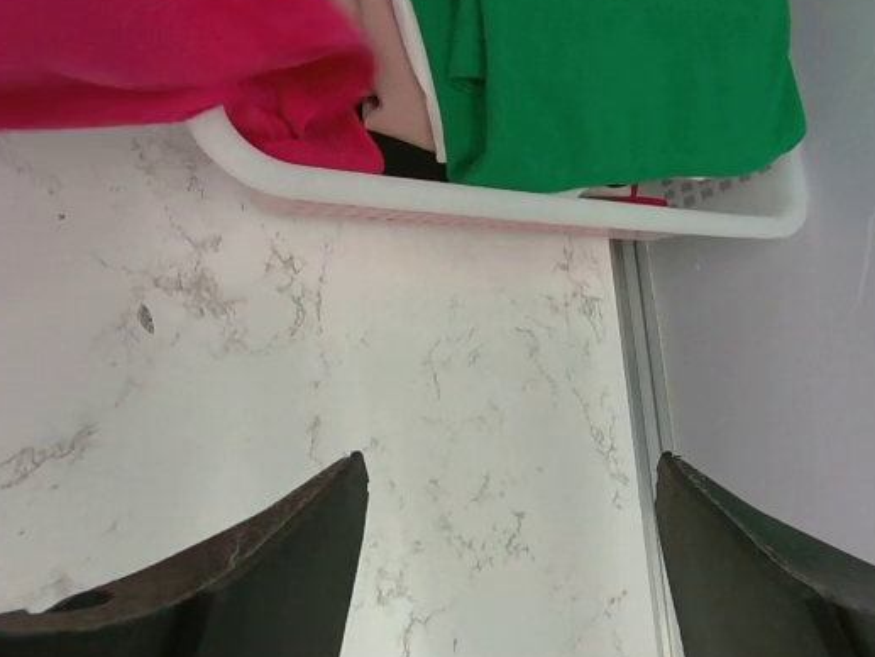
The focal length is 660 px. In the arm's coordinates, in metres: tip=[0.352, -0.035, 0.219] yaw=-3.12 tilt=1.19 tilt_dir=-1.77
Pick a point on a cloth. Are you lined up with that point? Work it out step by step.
Cloth: pixel (579, 80)
Going straight down, the gripper lands at: (317, 525)
Error right in the image: about 0.076 m
Error up in the image: about 0.191 m
Image right, in the arm's axes = (cos(yaw), sin(yaw)) = (cos(-3.12), sin(-3.12)) = (-1.000, -0.022)
Image up, in the arm's axes = (-sin(yaw), cos(yaw)) = (0.022, -1.000)
Move = error right * image right + error up * image up = 0.076 * (-1.000, -0.022) + 0.191 * (0.022, -1.000) = (-0.072, -0.193) m
New position = tip + move = (0.352, -0.035) + (-0.072, -0.193) = (0.280, -0.228) m
Distance to move = sqrt((-0.072)^2 + (-0.193)^2) = 0.206 m
Lined up (within 0.02 m)? 0.206 >= 0.02, so no
